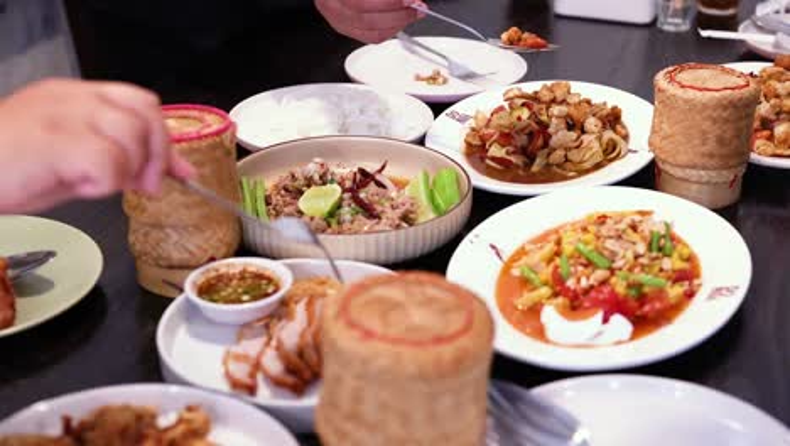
1. Okay, the woven bamboo sticky rice basket at (181, 210) versus the white bowl at (368, 159): which one's closer to the camera?
woven bamboo sticky rice basket
2. Tell me how wide the woven bamboo sticky rice basket at (181, 210) is. Use cm. Digits only.
9.4
3. Actual length of the curry dish at (601, 272), please. Use cm. Digits only.
16.6
4. What is the real-world size of the woven bamboo sticky rice basket at (181, 210) at its longest in cm? Digits only.
15.7
5. Along whichever side is longest, how long is the white bowl at (368, 159) in cm? Digits only.
22.0
6. Need to know how long the white ceramic plate at (576, 206) is before moving on. Use cm. Digits only.
25.2
7. How far into the scene is the serving spoon at (274, 227), counting from the camera in cm? Digits only.
109.0
